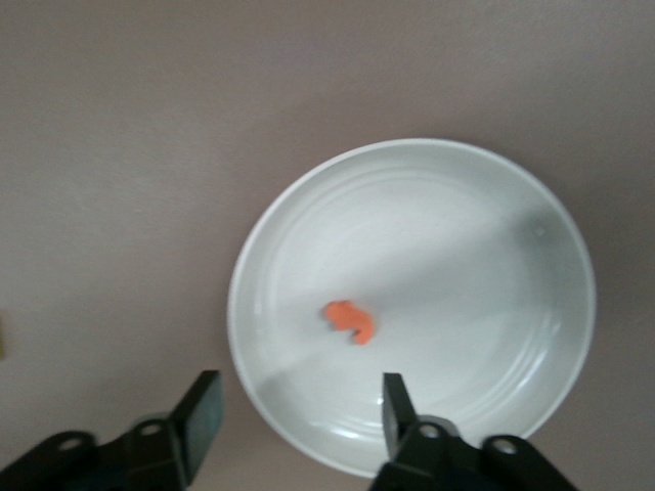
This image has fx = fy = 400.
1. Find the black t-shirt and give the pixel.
I can't find the black t-shirt in this picture.
2. Give the pixel coordinates of the beige plate.
(492, 205)
3. Please compute the straight-line distance between the surface at (627, 308) and the surface at (313, 425). Report lengths in m. No need to be exact.
Somewhere around 0.20 meters.
4. Find the distance between the surface at (464, 121) and the camera. Report lengths in m. No need to be exact.
0.22 meters or so.
